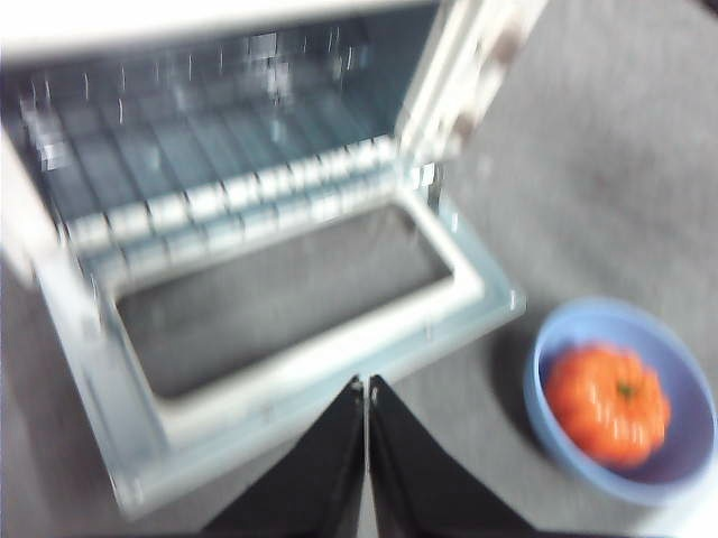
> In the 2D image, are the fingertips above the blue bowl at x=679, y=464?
Yes.
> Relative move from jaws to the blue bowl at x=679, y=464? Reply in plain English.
0.209 m to the right, 0.173 m down and 0.171 m forward, relative to the hand.
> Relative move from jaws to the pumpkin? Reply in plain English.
0.159 m to the right, 0.131 m down and 0.181 m forward, relative to the hand.
